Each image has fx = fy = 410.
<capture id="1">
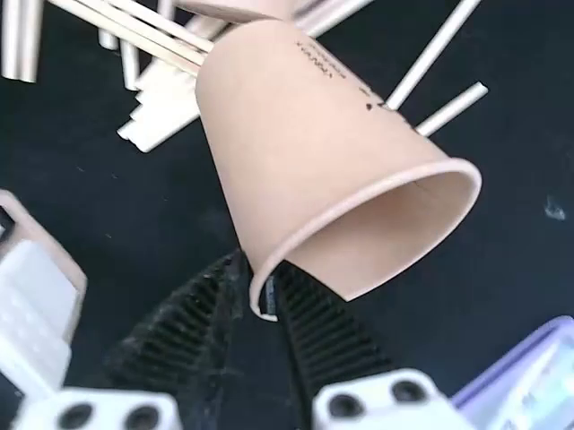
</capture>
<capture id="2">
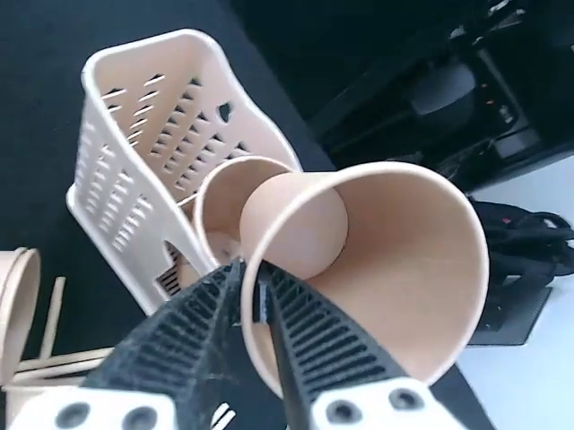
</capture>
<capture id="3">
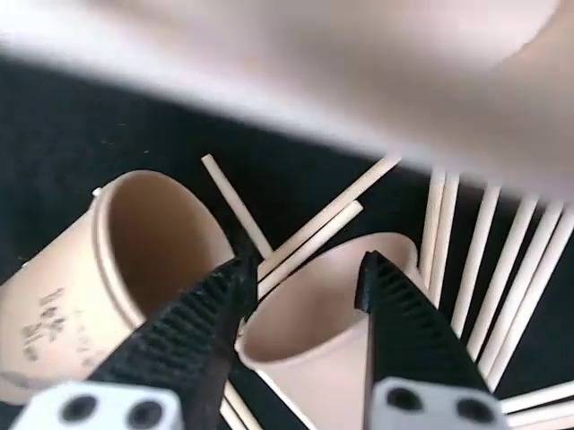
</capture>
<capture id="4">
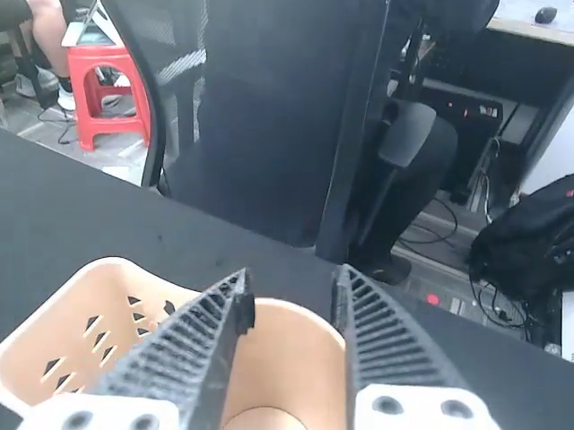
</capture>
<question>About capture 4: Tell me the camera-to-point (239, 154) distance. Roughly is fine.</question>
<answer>0.70m</answer>
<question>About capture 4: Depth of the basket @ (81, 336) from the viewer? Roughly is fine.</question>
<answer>0.23m</answer>
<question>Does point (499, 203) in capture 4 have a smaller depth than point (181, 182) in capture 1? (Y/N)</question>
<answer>N</answer>
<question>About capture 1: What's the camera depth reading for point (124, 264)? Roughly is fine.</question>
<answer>0.25m</answer>
